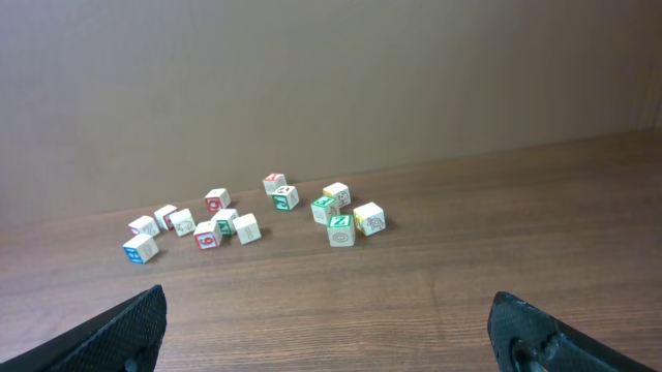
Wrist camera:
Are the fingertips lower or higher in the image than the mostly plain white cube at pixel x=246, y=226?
Lower

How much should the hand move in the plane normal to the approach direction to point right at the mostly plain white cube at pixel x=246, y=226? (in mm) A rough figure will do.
Left: 117 mm, then down: 181 mm

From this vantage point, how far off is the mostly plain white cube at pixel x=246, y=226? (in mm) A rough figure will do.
Roughly 477 mm

